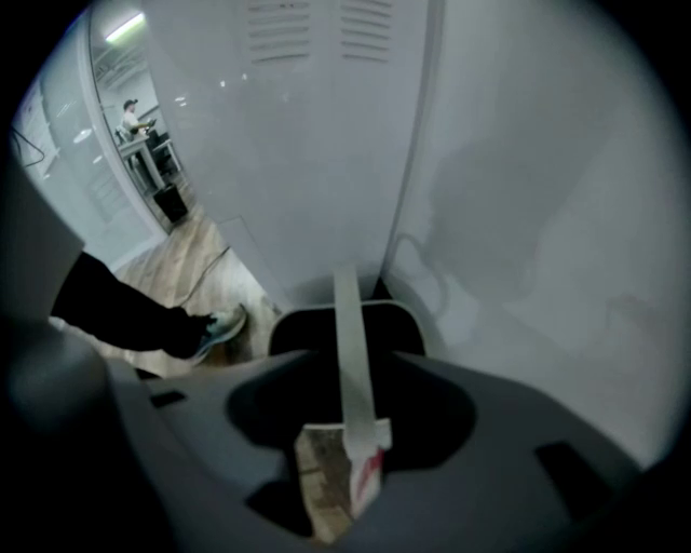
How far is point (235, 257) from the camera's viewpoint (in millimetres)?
622

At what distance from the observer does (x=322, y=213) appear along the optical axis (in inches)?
8.39

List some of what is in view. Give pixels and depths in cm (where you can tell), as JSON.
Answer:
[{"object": "container", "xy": [314, 331], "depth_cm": 33.5}, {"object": "white strap handle", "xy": [347, 323]}]

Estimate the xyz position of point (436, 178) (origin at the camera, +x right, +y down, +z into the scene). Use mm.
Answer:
(111, -119, 172)

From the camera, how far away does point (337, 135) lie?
0.460 feet

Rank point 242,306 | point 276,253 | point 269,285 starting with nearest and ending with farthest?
1. point 276,253
2. point 269,285
3. point 242,306

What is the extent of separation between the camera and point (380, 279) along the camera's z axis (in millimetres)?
424

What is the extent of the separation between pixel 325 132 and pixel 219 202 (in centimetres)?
13.8

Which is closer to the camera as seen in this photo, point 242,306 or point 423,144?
point 423,144

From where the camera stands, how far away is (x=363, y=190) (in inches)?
8.10

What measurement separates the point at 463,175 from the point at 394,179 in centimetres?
9.5

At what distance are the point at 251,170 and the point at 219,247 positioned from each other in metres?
0.740

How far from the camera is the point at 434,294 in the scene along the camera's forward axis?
245mm

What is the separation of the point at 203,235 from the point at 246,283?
53.9 cm

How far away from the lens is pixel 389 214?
0.256 metres

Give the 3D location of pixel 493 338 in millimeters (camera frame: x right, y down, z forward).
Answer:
(177, 79, 150)

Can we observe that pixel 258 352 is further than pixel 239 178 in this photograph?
Yes

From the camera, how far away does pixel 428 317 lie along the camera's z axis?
277mm
